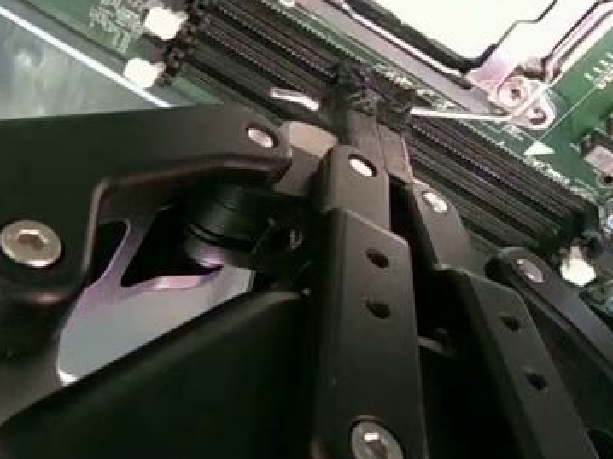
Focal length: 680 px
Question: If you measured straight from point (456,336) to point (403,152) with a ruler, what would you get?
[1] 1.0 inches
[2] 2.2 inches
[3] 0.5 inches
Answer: 2

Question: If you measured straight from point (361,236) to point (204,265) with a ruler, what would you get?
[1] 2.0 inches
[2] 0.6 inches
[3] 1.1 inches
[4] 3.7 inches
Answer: 3

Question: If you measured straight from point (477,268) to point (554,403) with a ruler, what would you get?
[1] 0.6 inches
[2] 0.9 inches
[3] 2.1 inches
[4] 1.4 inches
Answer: 4

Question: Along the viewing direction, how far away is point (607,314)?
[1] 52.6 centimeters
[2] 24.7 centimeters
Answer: 2

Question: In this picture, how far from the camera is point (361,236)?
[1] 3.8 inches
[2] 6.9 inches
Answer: 1

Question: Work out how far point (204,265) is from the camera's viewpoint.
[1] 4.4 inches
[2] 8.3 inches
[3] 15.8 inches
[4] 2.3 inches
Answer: 1

